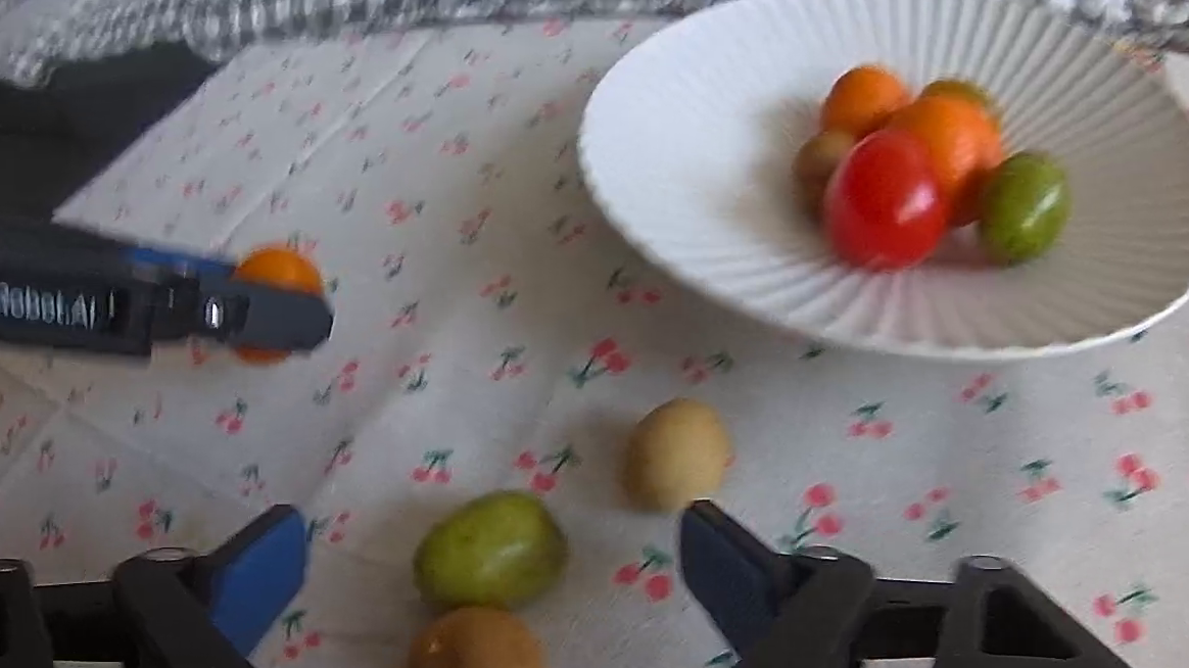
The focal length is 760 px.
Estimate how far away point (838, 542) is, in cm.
16.0
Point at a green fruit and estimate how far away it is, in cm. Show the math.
Position in the image: (496, 551)
Opposite edges: (417, 549), (566, 549)
Size in the image = 566 - 417 = 149 px
Real size: about 3.4 cm
Distance = focal length * real size / size in the image = 760 * 3.4 / 149 = 17.3 cm
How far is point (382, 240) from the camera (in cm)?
30.0
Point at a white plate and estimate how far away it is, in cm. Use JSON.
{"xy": [696, 126], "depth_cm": 25.4}
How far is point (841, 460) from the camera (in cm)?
17.6
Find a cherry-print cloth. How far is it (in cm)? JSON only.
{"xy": [503, 338], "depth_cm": 23.7}
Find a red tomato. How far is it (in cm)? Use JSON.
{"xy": [883, 204], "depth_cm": 17.9}
